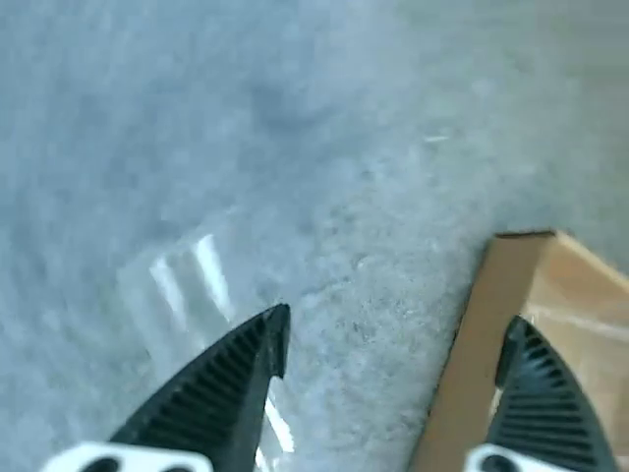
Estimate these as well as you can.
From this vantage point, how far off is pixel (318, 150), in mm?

Pixel (318, 150) sits about 206 mm away.

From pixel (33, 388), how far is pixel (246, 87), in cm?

Close to 14.1 cm.

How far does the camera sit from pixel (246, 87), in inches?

About 7.5 in from the camera.

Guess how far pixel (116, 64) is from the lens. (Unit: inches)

6.7 in, roughly.

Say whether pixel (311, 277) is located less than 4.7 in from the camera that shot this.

No.

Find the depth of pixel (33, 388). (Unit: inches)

6.1 in, roughly.

